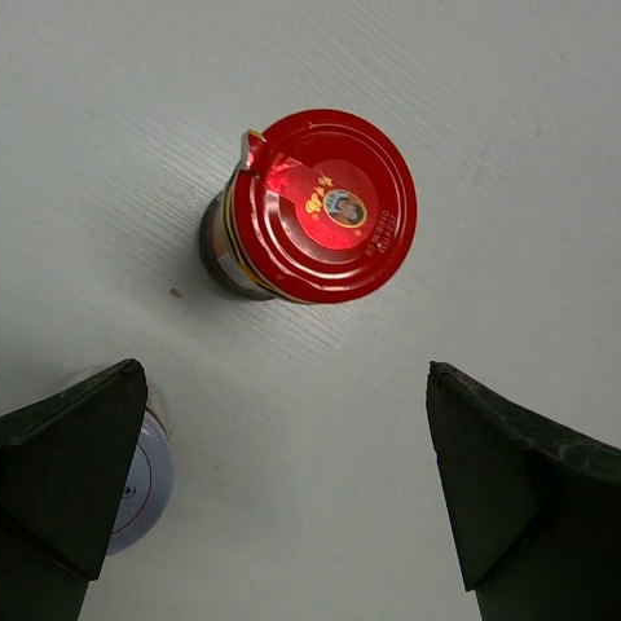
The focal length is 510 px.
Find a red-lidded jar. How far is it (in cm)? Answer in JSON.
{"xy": [309, 225], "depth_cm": 16.7}
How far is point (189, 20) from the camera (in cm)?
28.3
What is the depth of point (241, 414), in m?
0.300
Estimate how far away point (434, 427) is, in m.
0.142
